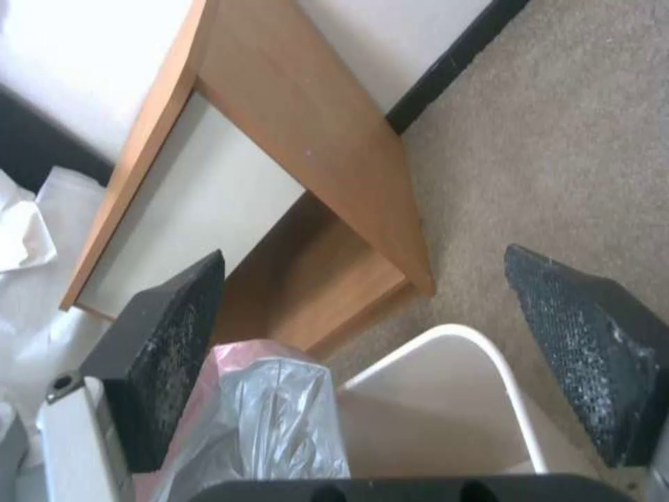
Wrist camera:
the spot at pixel [198, 216] / the spot at pixel [481, 47] distance (meters): 0.60
real distance the spot at pixel [172, 167] to the spot at pixel [398, 321] (meters): 0.41
lens-to-spot at pixel [490, 222] distance (meters): 0.55
the spot at pixel [346, 72] depth value (meters): 0.67
